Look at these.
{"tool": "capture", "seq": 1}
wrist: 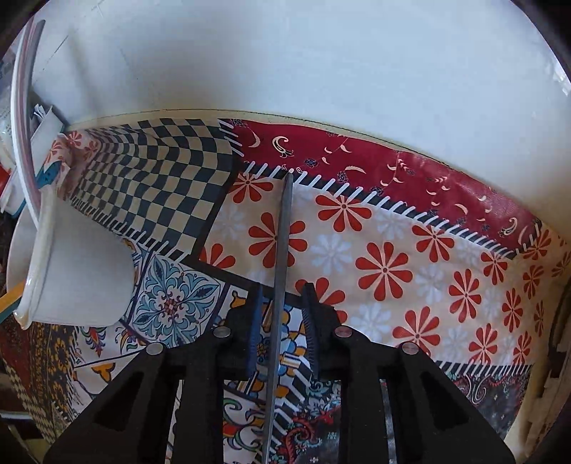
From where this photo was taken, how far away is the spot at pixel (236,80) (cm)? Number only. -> 11.0
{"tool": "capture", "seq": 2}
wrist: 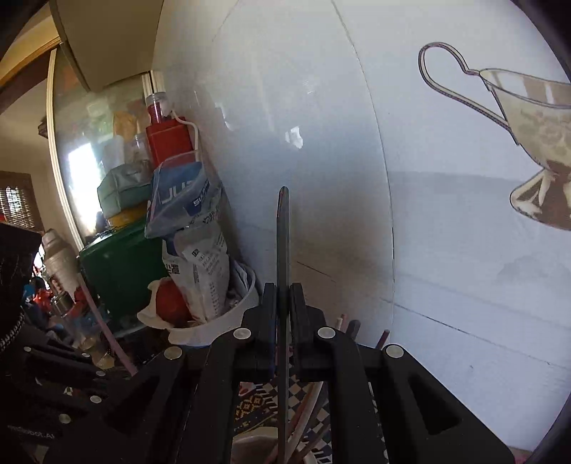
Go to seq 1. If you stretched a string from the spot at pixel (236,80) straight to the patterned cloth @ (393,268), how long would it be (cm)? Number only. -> 15.5
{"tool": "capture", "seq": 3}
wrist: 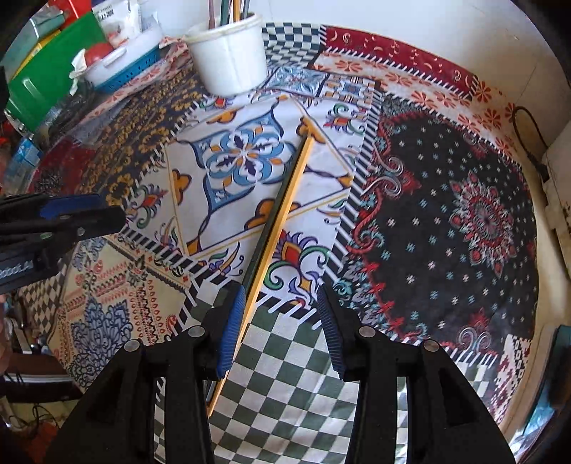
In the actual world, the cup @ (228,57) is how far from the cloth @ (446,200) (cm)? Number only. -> 25.4
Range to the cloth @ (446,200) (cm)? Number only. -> 15.2
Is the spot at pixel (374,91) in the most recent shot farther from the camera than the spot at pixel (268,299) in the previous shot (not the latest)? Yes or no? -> yes
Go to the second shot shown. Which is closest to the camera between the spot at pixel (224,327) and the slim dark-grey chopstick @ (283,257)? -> slim dark-grey chopstick @ (283,257)
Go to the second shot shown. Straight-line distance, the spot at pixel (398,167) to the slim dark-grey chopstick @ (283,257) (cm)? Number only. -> 8.2
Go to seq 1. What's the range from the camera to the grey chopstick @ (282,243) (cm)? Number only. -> 13.8
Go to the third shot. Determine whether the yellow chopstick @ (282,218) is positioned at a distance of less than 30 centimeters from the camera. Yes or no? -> yes
